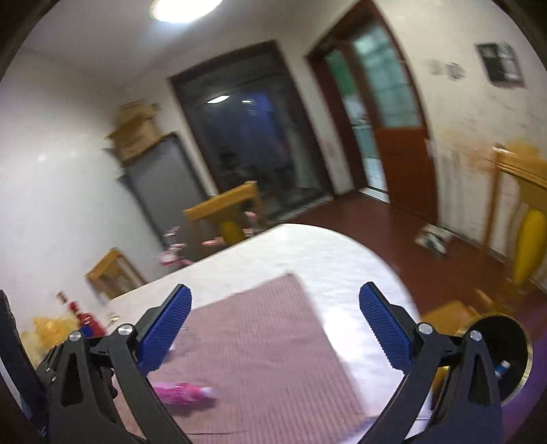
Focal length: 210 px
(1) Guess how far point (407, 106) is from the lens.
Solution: 1.37 metres
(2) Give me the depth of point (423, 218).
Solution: 1.62 metres
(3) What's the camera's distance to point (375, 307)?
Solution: 0.10 metres
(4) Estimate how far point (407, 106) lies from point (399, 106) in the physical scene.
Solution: 0.12 metres
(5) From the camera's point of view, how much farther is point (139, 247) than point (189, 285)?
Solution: 0.85 metres
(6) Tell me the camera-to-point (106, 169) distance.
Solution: 1.35 metres
